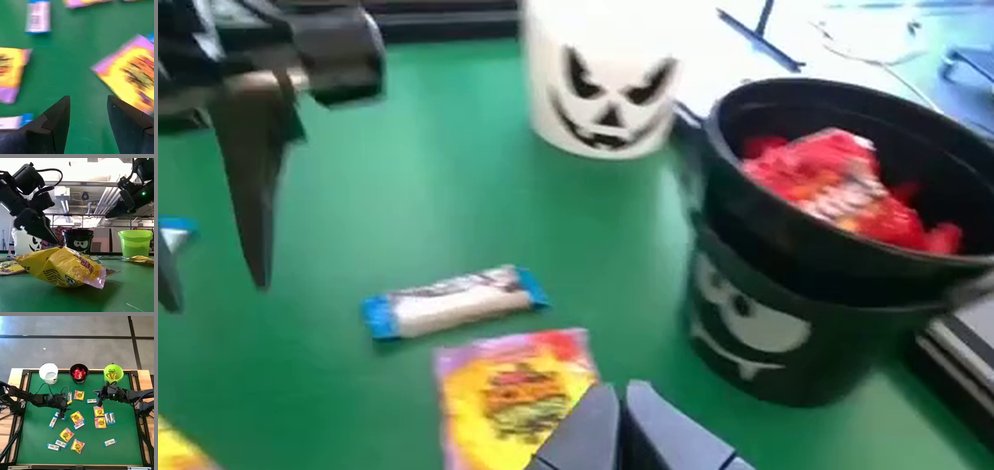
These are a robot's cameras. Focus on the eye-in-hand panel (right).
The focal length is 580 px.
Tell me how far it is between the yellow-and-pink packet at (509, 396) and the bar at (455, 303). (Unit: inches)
approx. 2.6 in

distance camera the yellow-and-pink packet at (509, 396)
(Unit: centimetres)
approx. 26.5 cm

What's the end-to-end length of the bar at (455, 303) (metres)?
approx. 0.093 m

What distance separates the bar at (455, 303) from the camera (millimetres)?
approx. 305 mm

